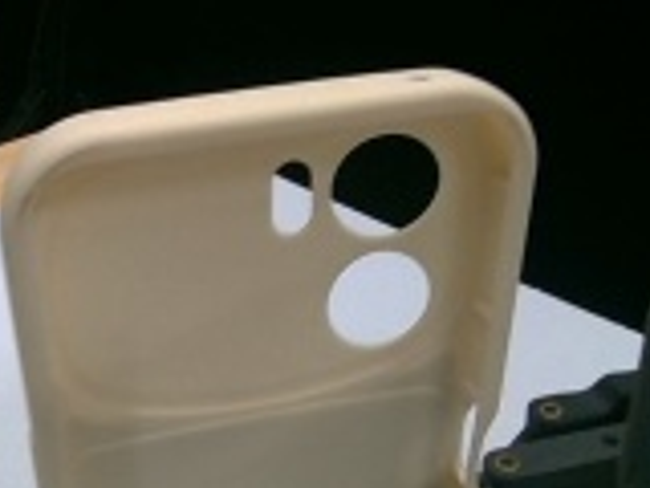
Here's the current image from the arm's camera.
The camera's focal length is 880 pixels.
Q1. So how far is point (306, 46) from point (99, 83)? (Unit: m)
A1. 0.416 meters

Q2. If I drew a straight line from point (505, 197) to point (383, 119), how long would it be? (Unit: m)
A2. 0.026 meters

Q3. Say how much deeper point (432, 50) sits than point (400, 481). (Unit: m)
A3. 1.115 meters

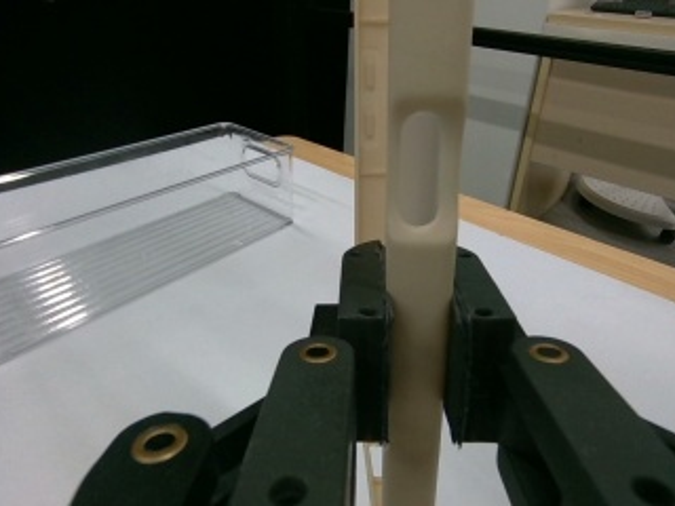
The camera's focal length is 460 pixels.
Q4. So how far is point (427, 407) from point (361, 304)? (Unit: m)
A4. 0.025 meters

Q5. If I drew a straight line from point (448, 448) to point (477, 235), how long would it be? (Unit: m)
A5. 0.232 meters

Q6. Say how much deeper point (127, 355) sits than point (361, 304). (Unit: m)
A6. 0.211 meters

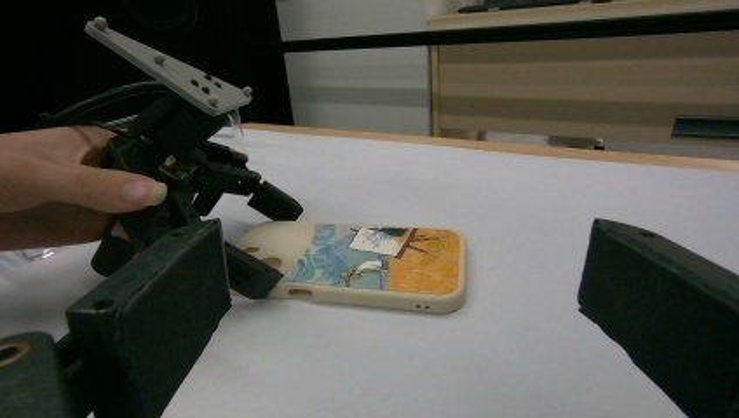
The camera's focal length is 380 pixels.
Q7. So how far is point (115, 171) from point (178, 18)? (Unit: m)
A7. 1.246 meters

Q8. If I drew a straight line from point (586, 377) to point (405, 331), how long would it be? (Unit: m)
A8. 0.088 meters

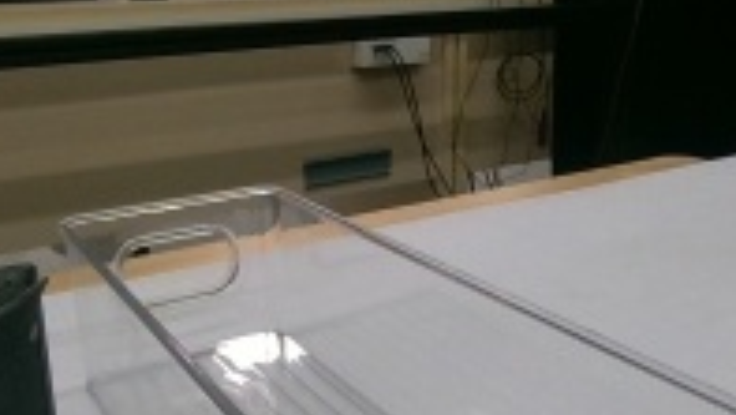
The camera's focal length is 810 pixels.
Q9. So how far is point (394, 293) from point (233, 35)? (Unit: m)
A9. 1.004 meters

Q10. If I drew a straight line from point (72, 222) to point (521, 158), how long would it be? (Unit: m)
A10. 1.778 meters

